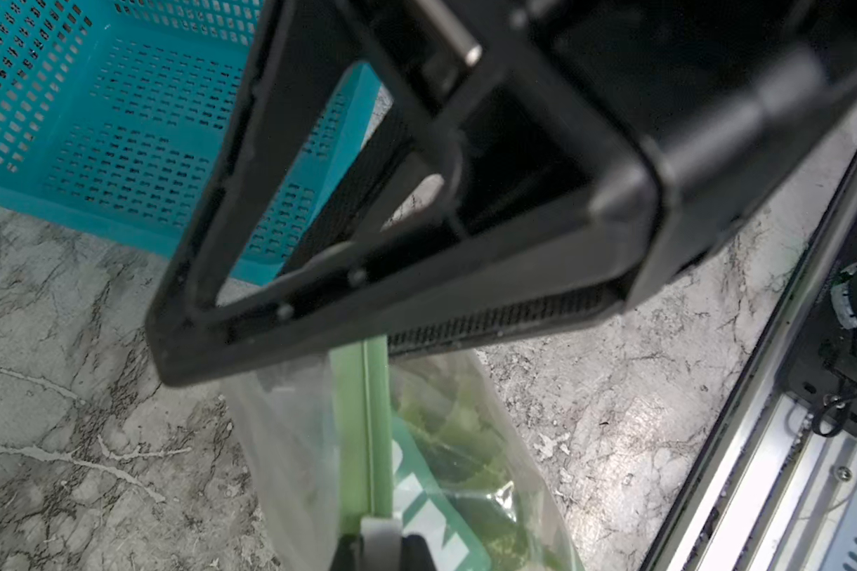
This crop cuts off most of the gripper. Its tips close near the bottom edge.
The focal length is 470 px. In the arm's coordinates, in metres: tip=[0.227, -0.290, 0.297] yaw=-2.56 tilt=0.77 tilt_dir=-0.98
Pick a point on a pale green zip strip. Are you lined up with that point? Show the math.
Pale green zip strip: at (367, 430)
Going straight down, the gripper lands at: (372, 555)
Offset right in the image ≈ 0.000 m
Offset up in the image ≈ 0.023 m
Image right, in the arm's axes = (cos(yaw), sin(yaw)) = (cos(-2.56), sin(-2.56)) = (-0.836, -0.549)
Image up, in the arm's axes = (-sin(yaw), cos(yaw)) = (0.549, -0.836)
Move = offset right × image right + offset up × image up = 0.000 × (-0.836, -0.549) + 0.023 × (0.549, -0.836) = (0.013, -0.019) m
New position = tip + move = (0.227, -0.290) + (0.013, -0.019) = (0.240, -0.309) m
Length of the move = √(0.013² + (-0.019)²) = 0.023 m
Lined up (within 0.02 m)? 0.023 ≥ 0.02, so no
